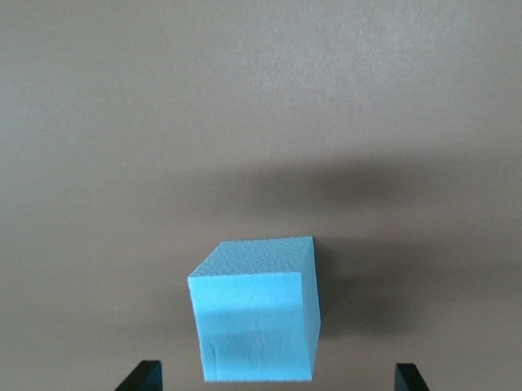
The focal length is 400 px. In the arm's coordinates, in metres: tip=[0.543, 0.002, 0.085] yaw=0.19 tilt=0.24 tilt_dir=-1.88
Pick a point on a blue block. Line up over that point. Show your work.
Blue block: at (253, 288)
Spot straight below the gripper: (289, 335)
Error right in the image ≈ -0.017 m
Error up in the image ≈ 0.024 m
Image right, in the arm's axes = (cos(yaw), sin(yaw)) = (cos(0.19), sin(0.19)) = (0.982, 0.189)
Image up, in the arm's axes = (-sin(yaw), cos(yaw)) = (-0.189, 0.982)
Move = error right · image right + error up · image up = -0.017 · (0.982, 0.189) + 0.024 · (-0.189, 0.982) = (-0.021, 0.020) m
New position = tip + move = (0.543, 0.002) + (-0.021, 0.020) = (0.522, 0.022) m
Length of the move = √((-0.021)² + 0.020²) = 0.029 m
Already lined up (within 0.02 m)? 0.029 ≥ 0.02, so no
